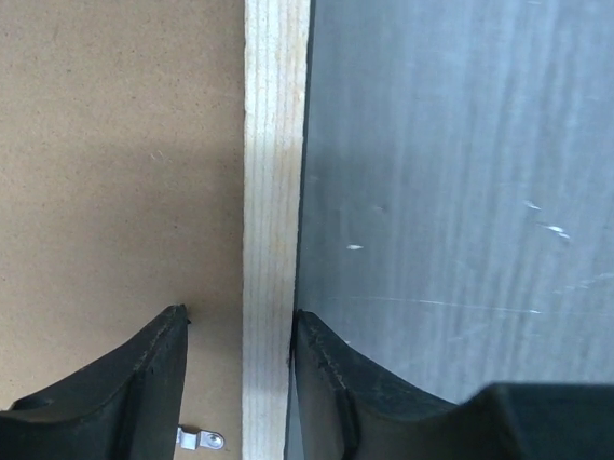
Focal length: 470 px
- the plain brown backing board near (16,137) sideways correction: 6.8 cm to the left.
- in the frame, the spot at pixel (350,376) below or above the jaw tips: Below.
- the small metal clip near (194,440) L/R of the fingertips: Left.
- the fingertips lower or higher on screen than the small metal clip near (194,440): Higher.
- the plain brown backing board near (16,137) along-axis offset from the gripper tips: 3.9 cm.
